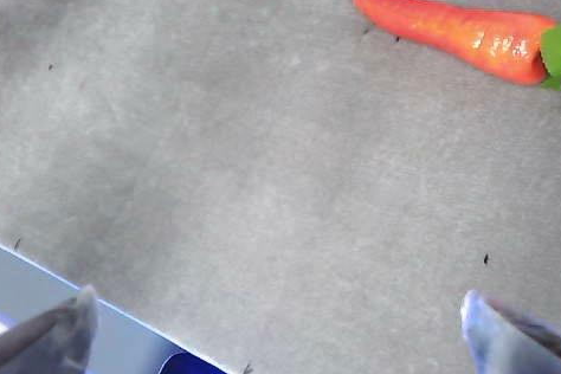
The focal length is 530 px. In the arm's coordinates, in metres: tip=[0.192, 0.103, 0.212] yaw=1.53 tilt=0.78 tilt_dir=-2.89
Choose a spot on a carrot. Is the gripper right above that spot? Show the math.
Carrot: pixel (453, 28)
Spot straight below the gripper: (373, 367)
Offset right in the image ≈ 0.063 m
Offset up in the image ≈ 0.199 m
Image right, in the arm's axes = (cos(yaw), sin(yaw)) = (cos(1.53), sin(1.53)) = (0.041, 0.999)
Image up, in the arm's axes = (-sin(yaw), cos(yaw)) = (-0.999, 0.041)
Move = offset right · image right + offset up · image up = 0.063 · (0.041, 0.999) + 0.199 · (-0.999, 0.041) = (-0.196, 0.071) m
New position = tip + move = (0.192, 0.103) + (-0.196, 0.071) = (-0.004, 0.174) m
Distance to move = √((-0.196)² + 0.071²) = 0.208 m
Lined up (within 0.02 m)? 0.208 ≥ 0.02, so no
